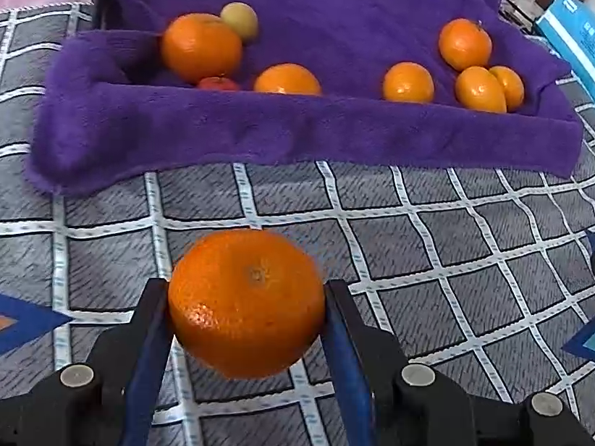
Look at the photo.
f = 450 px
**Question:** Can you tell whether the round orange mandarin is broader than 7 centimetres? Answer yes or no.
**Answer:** no

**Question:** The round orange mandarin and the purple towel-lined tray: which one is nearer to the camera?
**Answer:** the round orange mandarin

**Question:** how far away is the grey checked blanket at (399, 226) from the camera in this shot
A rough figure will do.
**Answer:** 21 centimetres

